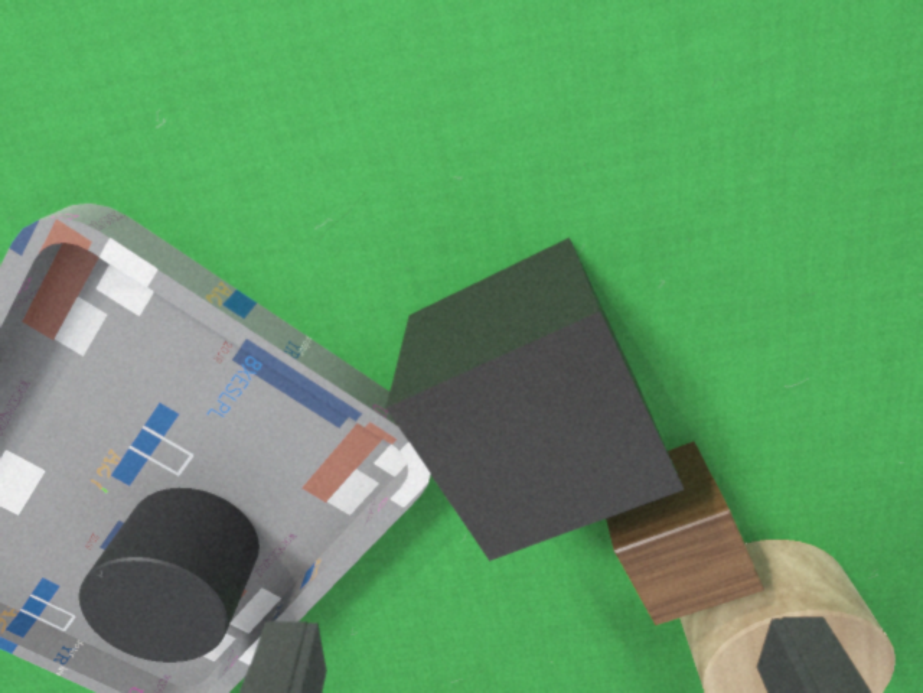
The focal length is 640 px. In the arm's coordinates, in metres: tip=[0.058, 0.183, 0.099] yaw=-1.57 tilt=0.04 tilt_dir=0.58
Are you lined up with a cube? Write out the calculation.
Cube: pixel (528, 406)
Spot straight below the gripper: (526, 482)
Error right in the picture ~ 0.000 m
Error up in the picture ~ 0.018 m
Picture right, in the arm's axes = (cos(yaw), sin(yaw)) = (cos(-1.57), sin(-1.57)) = (0.001, -1.000)
Picture up, in the arm's axes = (-sin(yaw), cos(yaw)) = (1.000, 0.001)
Move = error right * picture right + error up * picture up = 0.000 * (0.001, -1.000) + 0.018 * (1.000, 0.001) = (0.018, 0.000) m
Goal = tip + move = (0.058, 0.183) + (0.018, 0.000) = (0.076, 0.183) m
Length of the move = sqrt(0.018**2 + 0.000**2) = 0.018 m
Lined up (within 0.02 m)? 0.018 < 0.02, so yes
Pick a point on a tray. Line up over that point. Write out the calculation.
Tray: pixel (170, 420)
Spot straight below the gripper: (526, 482)
Error right in the picture ~ -0.094 m
Error up in the picture ~ -0.011 m (as if seen from straight overhead; perspective puts the point's pixel above the landing spot)
Picture right, in the arm's axes = (cos(yaw), sin(yaw)) = (cos(-1.57), sin(-1.57)) = (0.001, -1.000)
Picture up, in the arm's axes = (-sin(yaw), cos(yaw)) = (1.000, 0.001)
Move = error right * picture right + error up * picture up = -0.094 * (0.001, -1.000) + (-0.011) * (1.000, 0.001) = (-0.011, 0.094) m
Goal = tip + move = (0.058, 0.183) + (-0.011, 0.094) = (0.047, 0.277) m
Length of the move = sqrt((-0.011)**2 + 0.094**2) = 0.095 m
Lined up before the move (within 0.02 m)? 0.095 >= 0.02, so no
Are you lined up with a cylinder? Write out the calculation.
Cylinder: pixel (786, 592)
Spot straight below the gripper: (526, 482)
Error right in the picture ~ 0.074 m
Error up in the picture ~ -0.057 m
Picture right, in the arm's axes = (cos(yaw), sin(yaw)) = (cos(-1.57), sin(-1.57)) = (0.001, -1.000)
Picture up, in the arm's axes = (-sin(yaw), cos(yaw)) = (1.000, 0.001)
Move = error right * picture right + error up * picture up = 0.074 * (0.001, -1.000) + (-0.057) * (1.000, 0.001) = (-0.057, -0.074) m
Goal = tip + move = (0.058, 0.183) + (-0.057, -0.074) = (0.001, 0.109) m
Length of the move = sqrt((-0.057)**2 + (-0.074)**2) = 0.093 m
Lined up (within 0.02 m)? 0.093 >= 0.02, so no
